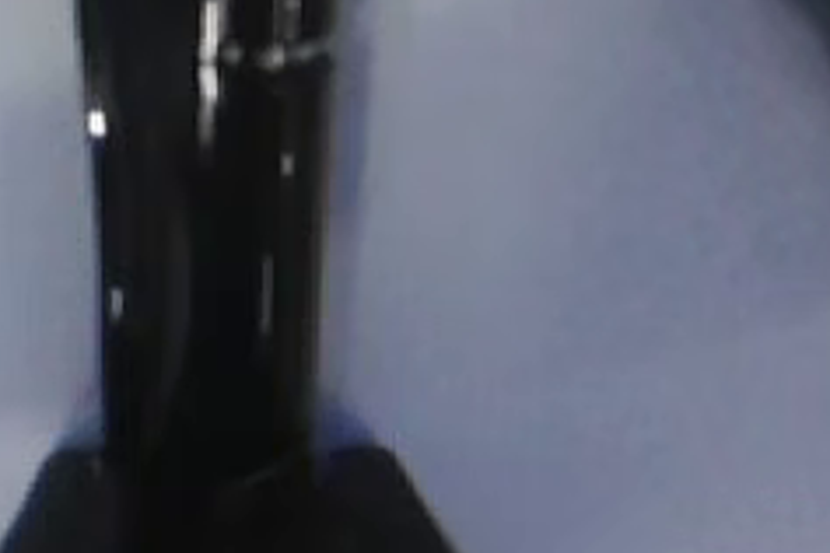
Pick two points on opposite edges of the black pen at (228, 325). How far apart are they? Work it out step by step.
Real size ≈ 1.3 cm
Edge pixels: (101, 320), (315, 330)
Apparent size = √((315 - 101)² + (330 - 320)²) = 214 px
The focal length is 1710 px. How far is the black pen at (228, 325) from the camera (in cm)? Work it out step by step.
Depth = focal length · real size / apparent size = 1710 · 1.3 / 214 = 10.4 cm
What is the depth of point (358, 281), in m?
0.114
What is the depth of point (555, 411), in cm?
11.6
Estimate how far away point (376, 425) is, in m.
0.117
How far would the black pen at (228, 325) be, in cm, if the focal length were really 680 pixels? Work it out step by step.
Depth = focal length · real size / apparent size = 680 · 1.3 / 214 = 4.1 cm
